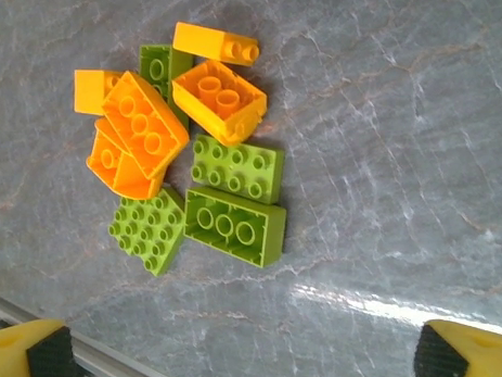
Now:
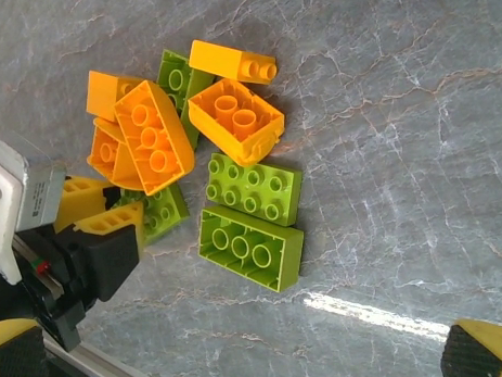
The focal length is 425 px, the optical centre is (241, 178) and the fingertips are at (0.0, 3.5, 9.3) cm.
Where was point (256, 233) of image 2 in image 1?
[240, 210]
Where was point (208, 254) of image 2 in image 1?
[194, 234]
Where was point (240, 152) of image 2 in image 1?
[223, 131]
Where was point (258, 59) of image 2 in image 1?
[241, 40]
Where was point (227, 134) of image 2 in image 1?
[210, 113]
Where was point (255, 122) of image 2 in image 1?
[238, 102]
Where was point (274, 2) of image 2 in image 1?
out of view
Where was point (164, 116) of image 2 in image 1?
[152, 101]
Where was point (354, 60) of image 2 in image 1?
[333, 40]
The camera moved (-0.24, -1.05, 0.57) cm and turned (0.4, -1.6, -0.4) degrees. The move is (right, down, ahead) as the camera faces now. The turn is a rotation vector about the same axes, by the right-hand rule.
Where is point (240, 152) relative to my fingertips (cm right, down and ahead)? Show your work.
Same point in image 1: (223, 131)
Lens distortion: small
With the camera's turn undone = (223, 131) rotated by (-0.4, 1.6, 0.4) degrees = (235, 134)
Shift in y = 134 − 152 = -18 px
Pixels from centre = 134 − 178 = -44 px
Depth = (focal length × move down − pixels from centre × move ahead) ÷ shift = (425 × (-1.05) − (-44) × 0.57) ÷ (-18) = (-446.25 − (-25.08)) ÷ (-18) = -421.17 ÷ (-18) = 23.4 cm
Right of the camera = (x − centre x) × depth ÷ focal length = (240 − 241) × 23.4 ÷ 425 = -0.1 cm
Down from the camera = (y − centre y) × depth ÷ focal length = (152 − 178) × 23.4 ÷ 425 = -1.4 cm
From the fingertips = (right, down, depth) − fingertips = (-0.1, -1.4, 23.4) − (0.0, 3.5, 9.3) = (-0.1, -4.9, 14.1) cm
Between the fingers? no
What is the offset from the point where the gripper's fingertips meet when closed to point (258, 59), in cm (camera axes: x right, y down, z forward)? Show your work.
Same point in image 1: (241, 40)
Lens distortion: small
With the camera's turn undone = (241, 40) rotated by (-0.4, 1.6, 0.4) degrees = (254, 43)
Shift in y = 43 − 59 = -16 px
Pixels from centre = 43 − 178 = -135 px
Depth = (focal length × move down − pixels from centre × move ahead) ÷ shift = (425 × (-1.05) − (-135) × 0.57) ÷ (-16) = (-446.25 − (-76.95)) ÷ (-16) = -369.3 ÷ (-16) = 23.1 cm
Right of the camera = (x − centre x) × depth ÷ focal length = (258 − 241) × 23.1 ÷ 425 = 0.9 cm
Down from the camera = (y − centre y) × depth ÷ focal length = (59 − 178) × 23.1 ÷ 425 = -6.5 cm
From the fingertips = (right, down, depth) − fingertips = (0.9, -6.5, 23.1) − (0.0, 3.5, 9.3) = (0.9, -10.0, 13.8) cm
Between the fingers? no
